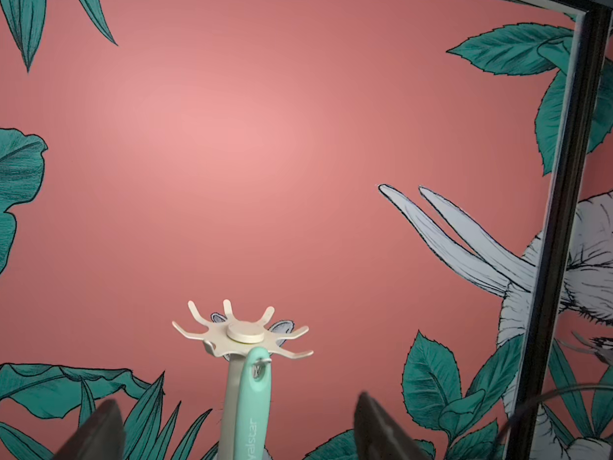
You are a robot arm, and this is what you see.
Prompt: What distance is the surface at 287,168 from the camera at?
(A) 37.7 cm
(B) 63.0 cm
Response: B

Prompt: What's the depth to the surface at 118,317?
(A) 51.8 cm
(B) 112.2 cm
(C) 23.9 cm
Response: A

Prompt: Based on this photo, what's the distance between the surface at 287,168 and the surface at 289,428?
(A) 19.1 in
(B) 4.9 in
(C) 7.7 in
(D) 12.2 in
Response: A

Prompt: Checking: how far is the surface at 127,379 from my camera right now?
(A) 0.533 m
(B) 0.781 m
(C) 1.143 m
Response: A

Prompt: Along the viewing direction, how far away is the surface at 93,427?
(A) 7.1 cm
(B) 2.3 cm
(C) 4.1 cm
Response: A

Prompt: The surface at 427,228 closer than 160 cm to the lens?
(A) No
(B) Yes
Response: B

